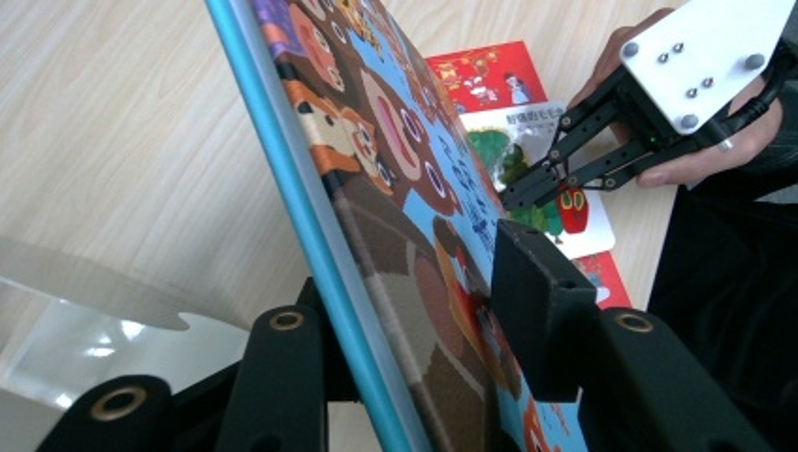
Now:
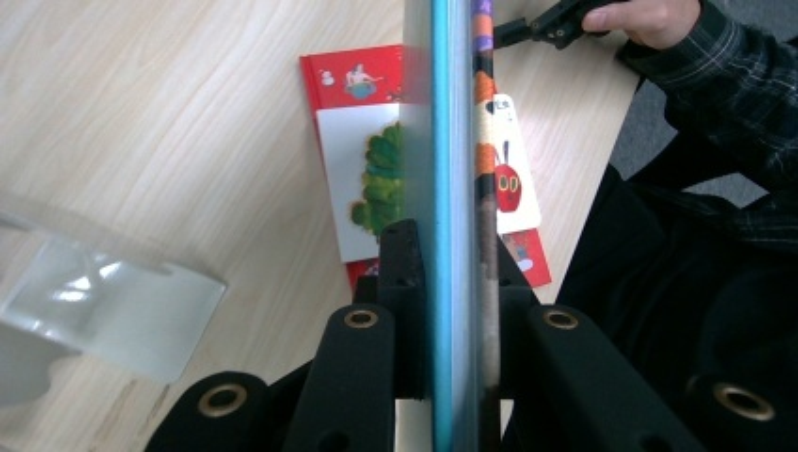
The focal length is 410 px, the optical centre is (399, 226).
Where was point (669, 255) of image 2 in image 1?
[760, 274]
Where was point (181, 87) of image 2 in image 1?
[203, 117]
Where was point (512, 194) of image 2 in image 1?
[578, 213]
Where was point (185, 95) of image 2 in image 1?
[207, 124]
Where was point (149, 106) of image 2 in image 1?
[169, 139]
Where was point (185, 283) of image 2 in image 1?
[209, 334]
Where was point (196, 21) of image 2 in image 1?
[218, 48]
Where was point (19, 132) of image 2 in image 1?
[33, 175]
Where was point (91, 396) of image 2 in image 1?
out of view
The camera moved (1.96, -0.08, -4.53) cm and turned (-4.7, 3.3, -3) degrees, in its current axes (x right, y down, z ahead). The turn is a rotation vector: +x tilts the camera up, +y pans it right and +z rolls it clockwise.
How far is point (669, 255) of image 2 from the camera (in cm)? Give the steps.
In image 1: (760, 274)
Lens distortion: small
Corrected for the turn = (760, 274) rotated by (4.7, -3.3, 3) degrees = (716, 256)
Parallax in x = 716 − 669 = 47 px
Pixels from centre = 716 − 399 = 317 px
Depth = (focal length × move right − pixels from centre × move ahead) / parallax = (410 × 1.96 − 317 × (-4.53)) / 47 = (803.6 − (-1436.01)) / 47 = 2239.61 / 47 = 47.7 cm
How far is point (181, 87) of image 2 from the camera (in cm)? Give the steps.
In image 1: (203, 117)
Lens distortion: small
Corrected for the turn = (203, 117) rotated by (4.7, -3.3, 3) degrees = (175, 65)
Parallax in y = 65 − 87 = -22 px
Pixels from centre = 65 − 226 = -161 px
Depth = (focal length × move down − pixels from centre × move ahead) / parallax = (410 × (-0.08) − (-161) × (-4.53)) / (-22) = (-32.8 − 729.33) / (-22) = -762.13 / (-22) = 34.6 cm
